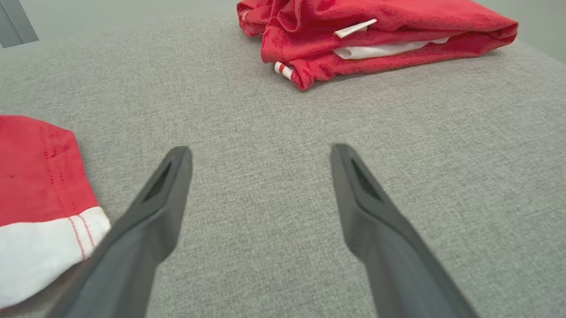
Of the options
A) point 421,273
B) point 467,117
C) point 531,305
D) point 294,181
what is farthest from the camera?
point 467,117

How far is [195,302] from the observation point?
162mm

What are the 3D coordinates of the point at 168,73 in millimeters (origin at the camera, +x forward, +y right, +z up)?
(285, -96, 72)

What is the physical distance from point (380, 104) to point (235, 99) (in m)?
0.10

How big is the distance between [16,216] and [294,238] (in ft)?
0.45

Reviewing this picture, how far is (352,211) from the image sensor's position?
0.09 m

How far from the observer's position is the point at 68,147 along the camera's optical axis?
0.21 m

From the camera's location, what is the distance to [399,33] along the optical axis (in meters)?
0.27

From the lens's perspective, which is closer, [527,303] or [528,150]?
[527,303]

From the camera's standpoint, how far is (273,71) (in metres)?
0.28

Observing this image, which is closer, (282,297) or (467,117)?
(282,297)

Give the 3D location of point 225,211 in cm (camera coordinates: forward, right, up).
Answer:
(19.3, -3.1, -2.9)

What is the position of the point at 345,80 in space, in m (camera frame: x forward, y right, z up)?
(0.275, 0.049, 0.061)

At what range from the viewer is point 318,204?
0.643 feet

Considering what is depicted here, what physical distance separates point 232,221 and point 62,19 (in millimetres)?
670

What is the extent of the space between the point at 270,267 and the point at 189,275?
0.04 m

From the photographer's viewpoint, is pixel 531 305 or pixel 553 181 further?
pixel 553 181

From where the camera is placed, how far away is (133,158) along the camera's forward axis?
8.59 inches

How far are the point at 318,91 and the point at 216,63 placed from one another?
0.313 ft

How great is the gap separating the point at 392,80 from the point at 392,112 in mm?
41

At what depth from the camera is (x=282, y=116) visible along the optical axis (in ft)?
0.80

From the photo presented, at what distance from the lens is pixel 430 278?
0.07 metres

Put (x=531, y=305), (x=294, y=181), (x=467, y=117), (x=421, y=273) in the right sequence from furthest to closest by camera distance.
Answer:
(x=467, y=117)
(x=294, y=181)
(x=531, y=305)
(x=421, y=273)
